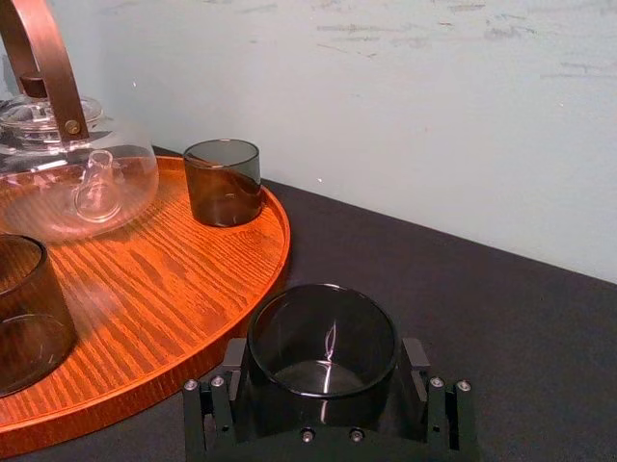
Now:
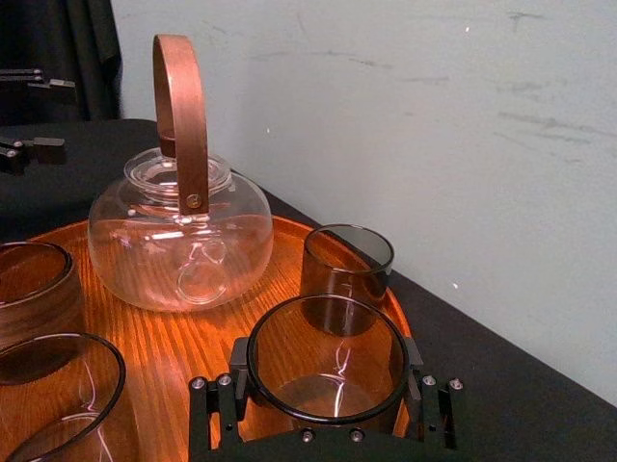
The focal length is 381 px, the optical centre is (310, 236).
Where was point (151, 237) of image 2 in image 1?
[36, 168]
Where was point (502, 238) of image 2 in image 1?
[342, 128]
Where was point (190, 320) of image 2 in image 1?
[95, 242]
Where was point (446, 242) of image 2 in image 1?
[305, 144]
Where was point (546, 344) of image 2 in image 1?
[387, 202]
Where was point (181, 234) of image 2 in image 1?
[66, 162]
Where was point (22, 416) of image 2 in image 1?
out of view
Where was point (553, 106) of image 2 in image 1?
[351, 14]
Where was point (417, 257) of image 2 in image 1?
[287, 165]
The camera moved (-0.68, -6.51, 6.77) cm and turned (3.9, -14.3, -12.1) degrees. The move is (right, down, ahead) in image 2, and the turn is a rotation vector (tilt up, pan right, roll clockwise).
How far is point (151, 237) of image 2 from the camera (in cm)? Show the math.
Same point in image 1: (36, 168)
Lens distortion: small
Without the rotation = (36, 168) rotated by (-3.9, 14.3, 12.1) degrees = (177, 162)
Disparity in y = 162 - 237 = -75 px
Pixels from centre = 162 - 236 = -74 px
Depth = (focal length × move down - pixels from centre × move ahead) / disparity = (381 × (-6.51) - (-74) × 6.77) / (-75) = (-2480.31 - (-500.98)) / (-75) = -1979.33 / (-75) = 26.4 cm
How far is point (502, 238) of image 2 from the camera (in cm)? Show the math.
Same point in image 1: (342, 128)
Lens distortion: small
Without the rotation = (342, 128) rotated by (-3.9, 14.3, 12.1) degrees = (461, 170)
Disparity in y = 170 - 238 = -68 px
Pixels from centre = 170 - 236 = -66 px
Depth = (focal length × move down - pixels from centre × move ahead) / disparity = (381 × (-6.51) - (-66) × 6.77) / (-68) = (-2480.31 - (-446.82)) / (-68) = -2033.49 / (-68) = 29.9 cm
